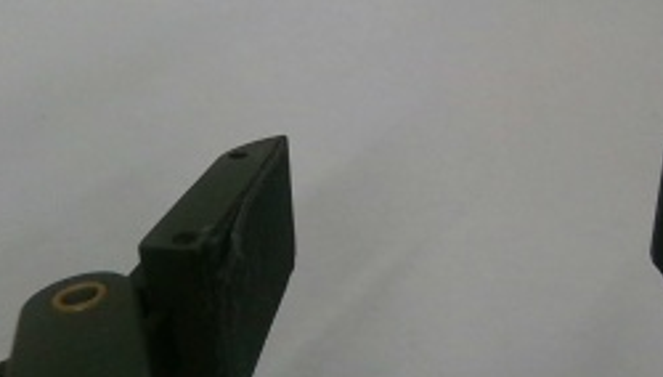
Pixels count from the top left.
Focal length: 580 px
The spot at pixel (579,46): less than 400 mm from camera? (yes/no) yes
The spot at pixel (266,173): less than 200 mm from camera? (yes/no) yes
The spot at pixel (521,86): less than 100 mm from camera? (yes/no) no
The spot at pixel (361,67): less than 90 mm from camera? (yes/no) no
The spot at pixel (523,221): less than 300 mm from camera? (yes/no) yes
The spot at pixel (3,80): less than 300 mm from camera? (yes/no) yes
